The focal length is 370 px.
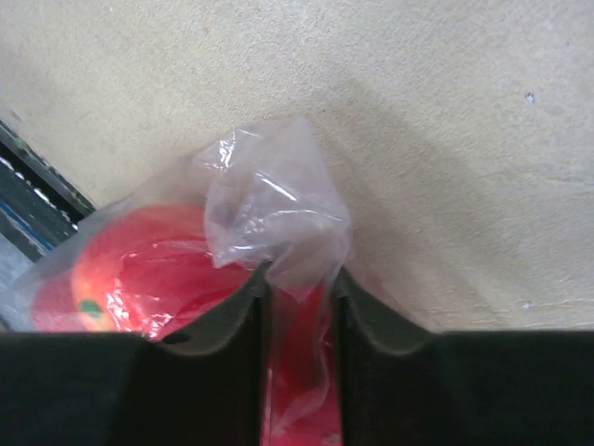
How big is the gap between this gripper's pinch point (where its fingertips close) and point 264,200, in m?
0.03

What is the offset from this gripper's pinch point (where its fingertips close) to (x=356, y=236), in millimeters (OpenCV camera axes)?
(25, -12, 10)

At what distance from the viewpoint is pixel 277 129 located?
5.80 inches

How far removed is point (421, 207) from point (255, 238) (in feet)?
0.22

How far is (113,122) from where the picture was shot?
193 mm

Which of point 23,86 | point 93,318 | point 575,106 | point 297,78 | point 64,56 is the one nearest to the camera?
point 575,106

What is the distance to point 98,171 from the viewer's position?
0.743 ft

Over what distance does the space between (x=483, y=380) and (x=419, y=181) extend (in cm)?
10.9

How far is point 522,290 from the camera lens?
0.14 meters

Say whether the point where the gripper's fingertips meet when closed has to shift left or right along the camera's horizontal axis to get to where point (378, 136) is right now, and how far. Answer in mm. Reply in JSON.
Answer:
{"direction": "right", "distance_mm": 28}

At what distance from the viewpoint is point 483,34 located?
100 mm

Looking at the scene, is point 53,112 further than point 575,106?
Yes

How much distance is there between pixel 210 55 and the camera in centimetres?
14.4

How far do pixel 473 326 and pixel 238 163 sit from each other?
0.13 metres

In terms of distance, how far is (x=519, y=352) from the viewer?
0.110 ft

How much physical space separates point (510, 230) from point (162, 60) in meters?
0.15

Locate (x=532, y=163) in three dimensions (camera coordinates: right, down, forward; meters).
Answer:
(0.071, -0.020, 0.112)

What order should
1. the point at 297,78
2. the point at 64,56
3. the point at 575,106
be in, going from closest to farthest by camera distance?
the point at 575,106
the point at 297,78
the point at 64,56

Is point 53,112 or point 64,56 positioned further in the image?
point 53,112

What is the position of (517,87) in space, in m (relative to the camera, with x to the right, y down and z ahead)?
(0.062, -0.040, 0.103)

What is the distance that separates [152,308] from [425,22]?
0.453 feet

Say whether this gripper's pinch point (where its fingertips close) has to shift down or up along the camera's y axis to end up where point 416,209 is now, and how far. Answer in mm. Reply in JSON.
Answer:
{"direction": "up", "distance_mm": 23}

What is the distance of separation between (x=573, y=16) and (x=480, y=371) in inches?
4.01

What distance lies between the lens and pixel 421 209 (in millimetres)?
138

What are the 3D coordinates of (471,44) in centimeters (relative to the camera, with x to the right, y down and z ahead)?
(4.8, -5.2, 10.3)

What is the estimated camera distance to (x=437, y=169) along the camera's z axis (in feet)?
0.42
